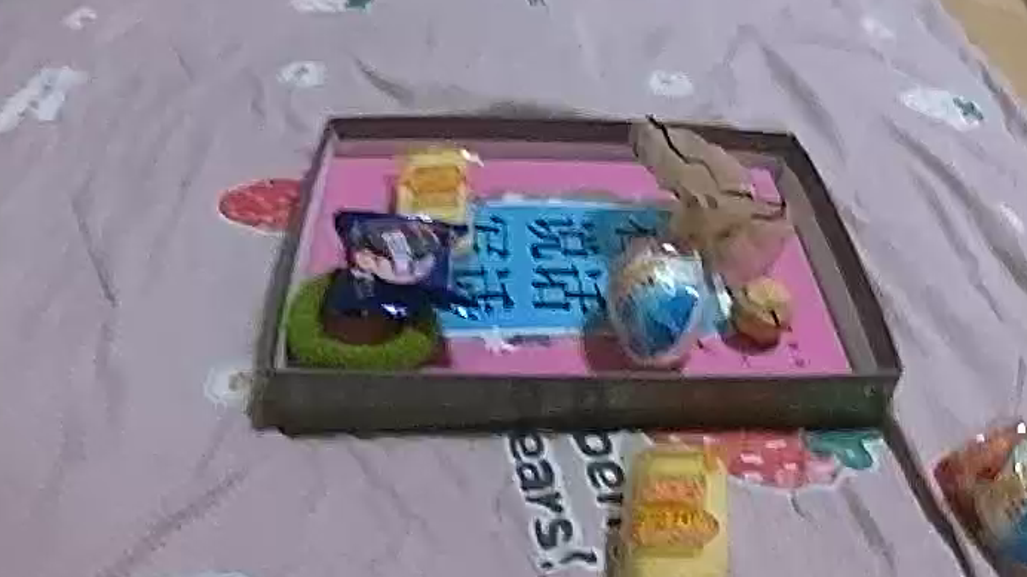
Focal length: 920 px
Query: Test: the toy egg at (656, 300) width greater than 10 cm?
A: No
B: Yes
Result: A
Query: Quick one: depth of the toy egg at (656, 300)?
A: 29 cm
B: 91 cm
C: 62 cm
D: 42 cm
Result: D
